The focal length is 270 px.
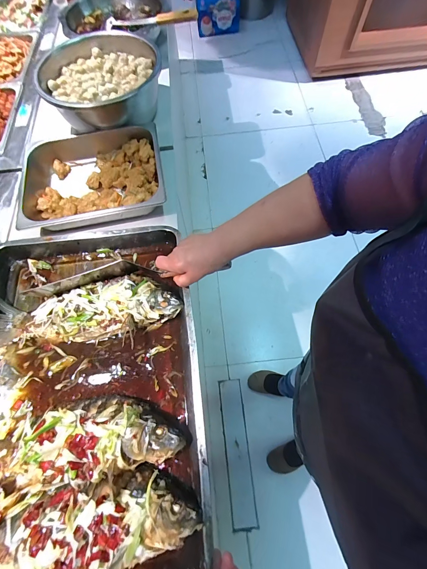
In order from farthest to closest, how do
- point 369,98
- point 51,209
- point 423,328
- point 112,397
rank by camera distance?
point 369,98 > point 51,209 > point 112,397 > point 423,328

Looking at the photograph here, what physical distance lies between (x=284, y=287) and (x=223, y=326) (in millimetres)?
380

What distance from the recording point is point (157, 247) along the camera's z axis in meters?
0.60

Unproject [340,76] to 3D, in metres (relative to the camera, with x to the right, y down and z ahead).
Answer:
(0.973, -1.590, 2.083)

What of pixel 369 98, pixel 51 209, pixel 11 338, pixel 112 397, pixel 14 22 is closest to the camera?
pixel 112 397

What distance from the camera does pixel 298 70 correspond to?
2047 millimetres

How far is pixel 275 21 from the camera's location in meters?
2.11

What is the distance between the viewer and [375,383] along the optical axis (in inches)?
7.62

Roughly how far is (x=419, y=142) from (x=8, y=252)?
69.5 cm

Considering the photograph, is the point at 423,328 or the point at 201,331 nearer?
the point at 423,328

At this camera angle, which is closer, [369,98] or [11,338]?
[11,338]

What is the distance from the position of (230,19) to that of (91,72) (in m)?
2.14

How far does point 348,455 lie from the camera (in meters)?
0.20

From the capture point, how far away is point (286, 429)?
1.17m

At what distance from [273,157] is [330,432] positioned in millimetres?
1861

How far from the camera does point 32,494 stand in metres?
0.41

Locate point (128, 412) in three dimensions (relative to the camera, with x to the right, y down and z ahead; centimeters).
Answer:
(-13.2, 19.9, 42.4)

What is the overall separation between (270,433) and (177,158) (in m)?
1.55

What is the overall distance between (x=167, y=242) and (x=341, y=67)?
2332 millimetres

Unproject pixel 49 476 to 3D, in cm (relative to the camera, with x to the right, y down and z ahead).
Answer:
(-24.8, 28.9, 41.1)

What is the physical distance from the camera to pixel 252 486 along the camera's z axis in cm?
111.1

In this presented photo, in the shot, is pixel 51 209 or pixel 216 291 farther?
pixel 216 291

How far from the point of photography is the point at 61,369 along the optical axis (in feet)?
1.64
